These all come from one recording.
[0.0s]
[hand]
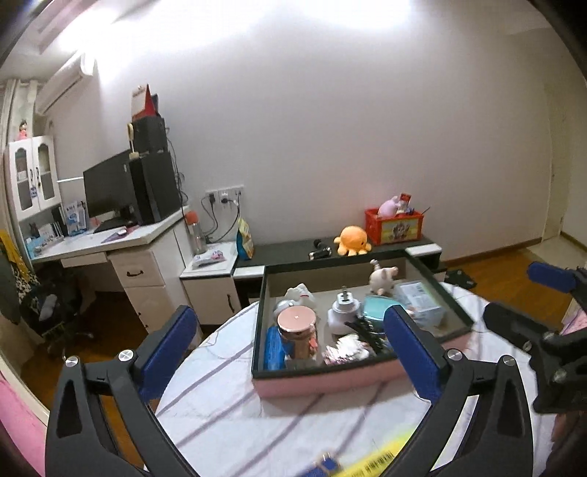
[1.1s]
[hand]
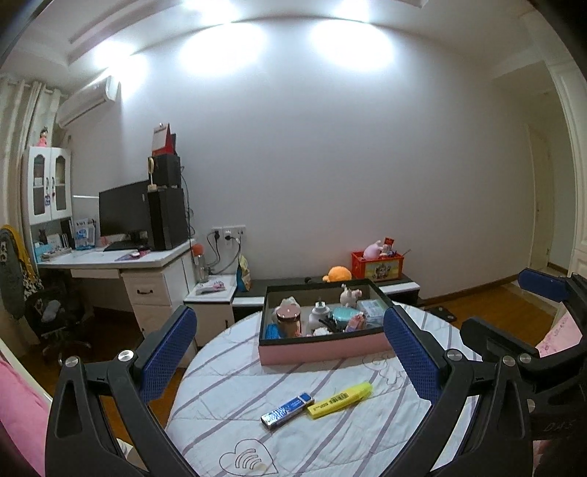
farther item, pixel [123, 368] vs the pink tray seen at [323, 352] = pink tray seen at [323, 352]
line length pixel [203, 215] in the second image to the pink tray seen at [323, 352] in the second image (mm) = 1348
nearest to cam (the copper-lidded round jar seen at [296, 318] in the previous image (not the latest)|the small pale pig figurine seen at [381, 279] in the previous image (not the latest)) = copper-lidded round jar
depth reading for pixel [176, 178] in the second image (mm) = 1270
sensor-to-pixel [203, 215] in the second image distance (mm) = 1480
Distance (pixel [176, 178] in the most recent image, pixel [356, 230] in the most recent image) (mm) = 1254
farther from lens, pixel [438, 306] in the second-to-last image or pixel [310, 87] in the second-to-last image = pixel [310, 87] in the second-to-last image
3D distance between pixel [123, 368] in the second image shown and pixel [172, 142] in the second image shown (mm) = 1510
